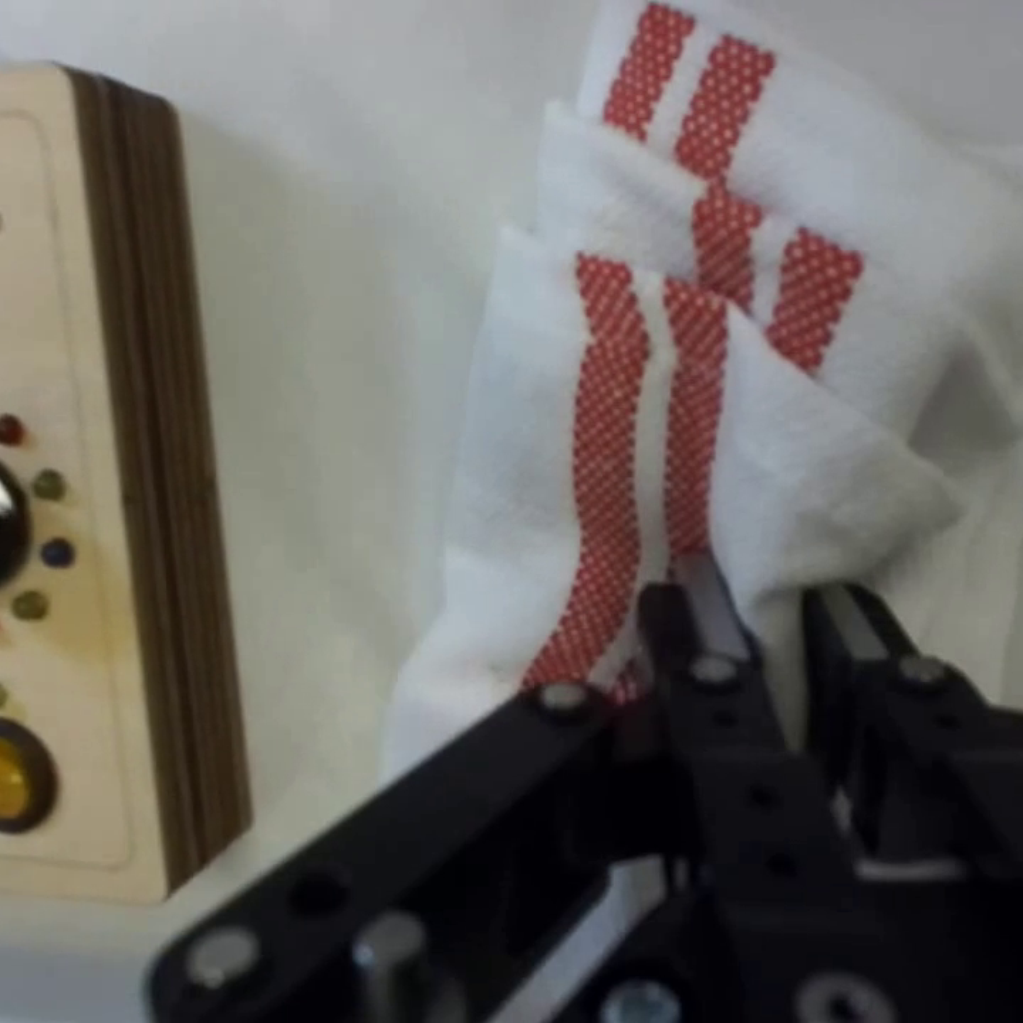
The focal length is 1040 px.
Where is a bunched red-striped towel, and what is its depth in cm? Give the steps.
Position in the image: (628, 412)
Opposite edges: (476, 353), (907, 550)
Size in the image = √((907 − 476)² + (550 − 353)²) = 474 px
True size ≈ 7.1 cm
Depth = focal length × true size ÷ size in the image = 1040 × 7.1 ÷ 474 = 15.6 cm
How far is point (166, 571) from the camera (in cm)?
20.0
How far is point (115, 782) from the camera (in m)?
0.20
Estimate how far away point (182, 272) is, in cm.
20.3
